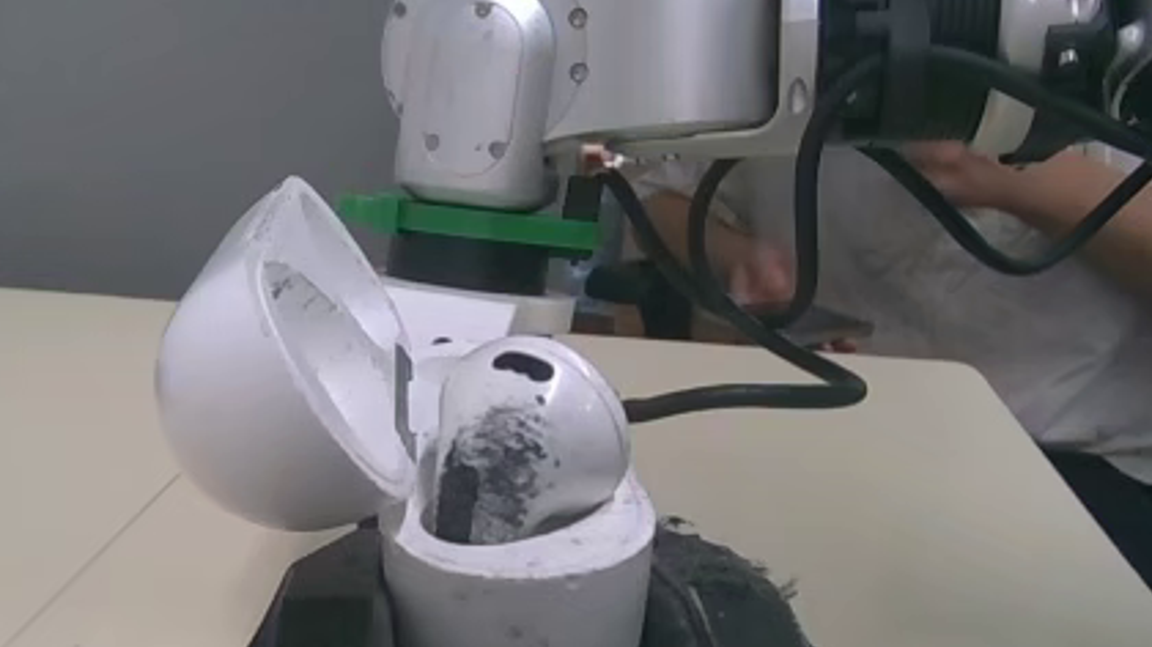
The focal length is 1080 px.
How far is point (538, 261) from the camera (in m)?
0.302
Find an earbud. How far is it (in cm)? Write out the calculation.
Position in the image: (530, 434)
Endpoints: (530, 338), (530, 535)
Apparent size = 535 - 338 = 197 px
Real size: about 1.4 cm
Distance = focal length * real size / apparent size = 1080 * 1.4 / 197 = 7.7 cm
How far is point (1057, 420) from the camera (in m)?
0.968
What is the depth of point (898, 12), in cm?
25.3
